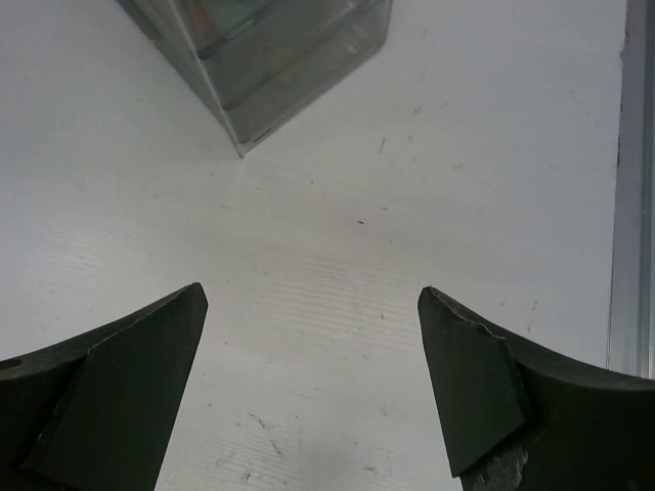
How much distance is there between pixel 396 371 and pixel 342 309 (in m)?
0.058

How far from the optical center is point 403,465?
26.4 centimetres

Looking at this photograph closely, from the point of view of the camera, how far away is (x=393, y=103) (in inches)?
13.27

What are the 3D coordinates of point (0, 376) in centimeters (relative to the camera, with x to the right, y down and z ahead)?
(-5.5, 2.1, 6.6)

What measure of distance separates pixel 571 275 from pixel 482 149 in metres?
0.118

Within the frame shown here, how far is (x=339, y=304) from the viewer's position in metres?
0.294

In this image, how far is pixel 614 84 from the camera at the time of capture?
337 millimetres

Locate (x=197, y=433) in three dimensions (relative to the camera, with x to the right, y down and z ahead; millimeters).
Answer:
(-90, 126, 275)

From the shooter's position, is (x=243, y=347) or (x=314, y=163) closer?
(x=243, y=347)

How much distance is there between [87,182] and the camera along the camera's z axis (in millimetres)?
326

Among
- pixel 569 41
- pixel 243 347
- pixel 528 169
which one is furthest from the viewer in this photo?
pixel 569 41

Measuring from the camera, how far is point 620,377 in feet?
0.229

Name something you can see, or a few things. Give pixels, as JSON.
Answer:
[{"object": "clear plastic drawer box", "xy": [266, 50]}]

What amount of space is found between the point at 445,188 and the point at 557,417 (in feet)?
0.889

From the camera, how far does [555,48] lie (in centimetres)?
34.7

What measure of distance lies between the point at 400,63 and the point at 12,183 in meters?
0.342

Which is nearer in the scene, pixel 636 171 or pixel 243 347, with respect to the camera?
pixel 243 347

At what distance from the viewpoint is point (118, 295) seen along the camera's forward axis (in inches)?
11.89
